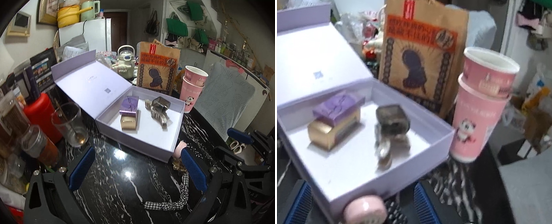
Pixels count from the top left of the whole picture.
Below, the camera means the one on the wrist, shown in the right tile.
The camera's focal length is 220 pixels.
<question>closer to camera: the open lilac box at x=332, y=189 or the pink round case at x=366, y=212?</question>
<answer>The pink round case.</answer>
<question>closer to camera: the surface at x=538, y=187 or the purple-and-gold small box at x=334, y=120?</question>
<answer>The purple-and-gold small box at x=334, y=120.</answer>
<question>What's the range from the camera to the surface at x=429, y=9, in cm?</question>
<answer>About 34.8 cm.</answer>
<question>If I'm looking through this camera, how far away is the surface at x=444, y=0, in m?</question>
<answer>About 3.604 m.</answer>
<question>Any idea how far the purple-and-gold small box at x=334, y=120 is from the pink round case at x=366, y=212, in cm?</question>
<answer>About 16.7 cm.</answer>
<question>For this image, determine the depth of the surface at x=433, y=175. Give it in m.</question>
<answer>About 0.333 m.</answer>
